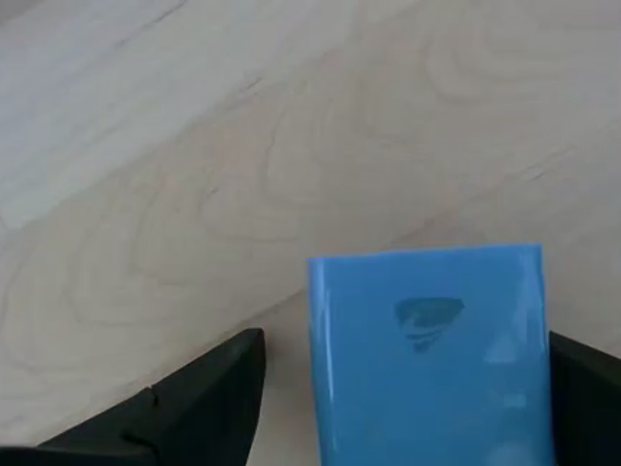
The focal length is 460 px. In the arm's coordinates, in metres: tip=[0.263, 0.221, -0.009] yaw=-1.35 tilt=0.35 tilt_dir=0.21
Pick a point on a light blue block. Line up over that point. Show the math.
Light blue block: at (431, 355)
Going straight down, the gripper lands at: (390, 342)
Offset right in the image ≈ 0.005 m
Offset up in the image ≈ 0.002 m
Image right, in the arm's axes = (cos(yaw), sin(yaw)) = (cos(-1.35), sin(-1.35)) = (0.219, -0.976)
Image up, in the arm's axes = (-sin(yaw), cos(yaw)) = (0.976, 0.219)
Move = offset right × image right + offset up × image up = 0.005 × (0.219, -0.976) + 0.002 × (0.976, 0.219) = (0.003, -0.004) m
New position = tip + move = (0.263, 0.221) + (0.003, -0.004) = (0.266, 0.217) m
Length of the move = √(0.003² + (-0.004)²) = 0.005 m
Lined up to begin with (within 0.02 m)? 0.005 < 0.02, so yes
